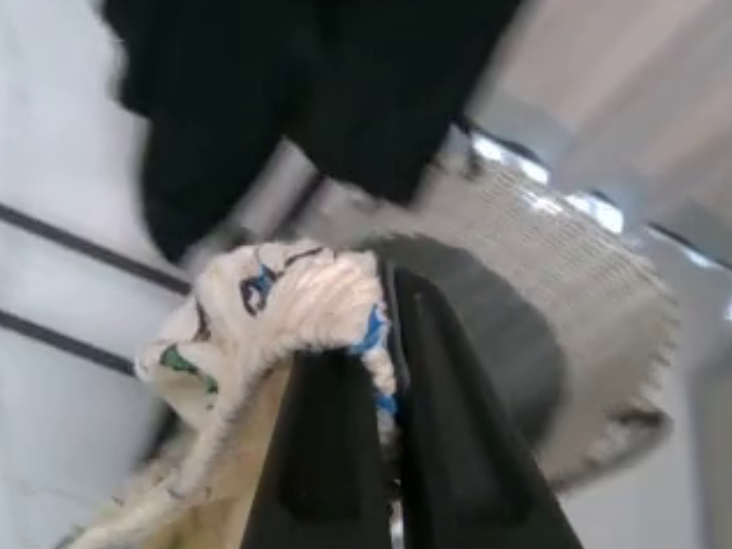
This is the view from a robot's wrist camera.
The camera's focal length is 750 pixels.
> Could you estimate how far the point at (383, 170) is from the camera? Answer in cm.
35.9 cm
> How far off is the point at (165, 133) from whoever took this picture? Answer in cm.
60.3 cm
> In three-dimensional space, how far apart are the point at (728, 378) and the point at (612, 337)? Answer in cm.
67.0 cm
